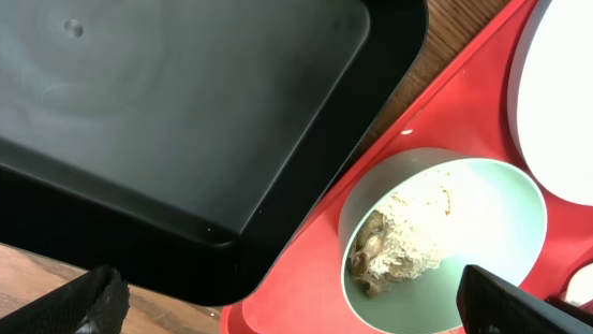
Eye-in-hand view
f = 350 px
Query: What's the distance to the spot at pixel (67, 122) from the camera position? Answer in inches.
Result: I'd say 6.7 inches.
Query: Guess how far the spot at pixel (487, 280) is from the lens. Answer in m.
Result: About 0.083 metres.
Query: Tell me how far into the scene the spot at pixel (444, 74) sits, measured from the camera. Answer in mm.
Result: Estimated at 189 millimetres.
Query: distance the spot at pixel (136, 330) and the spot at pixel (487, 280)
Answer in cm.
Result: It comes to 23.7 centimetres.
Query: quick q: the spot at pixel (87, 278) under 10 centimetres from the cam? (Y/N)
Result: Y
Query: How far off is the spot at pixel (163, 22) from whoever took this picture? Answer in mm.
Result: Looks like 160 millimetres.
